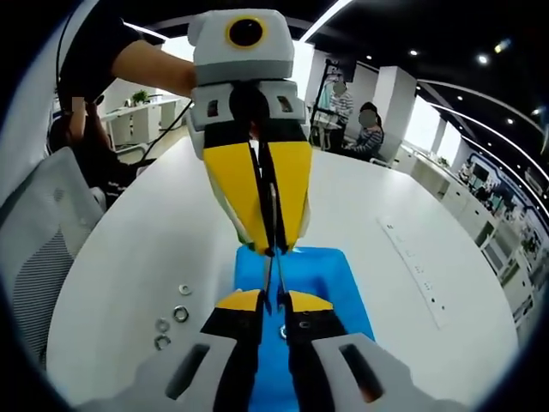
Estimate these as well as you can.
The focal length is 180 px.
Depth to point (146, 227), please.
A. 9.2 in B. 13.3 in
A
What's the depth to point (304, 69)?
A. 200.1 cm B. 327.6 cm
B
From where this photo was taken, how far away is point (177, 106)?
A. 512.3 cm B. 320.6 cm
B
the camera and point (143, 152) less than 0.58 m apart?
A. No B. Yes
A
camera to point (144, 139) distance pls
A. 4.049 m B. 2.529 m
B
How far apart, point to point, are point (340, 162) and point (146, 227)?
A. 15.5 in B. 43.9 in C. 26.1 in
C
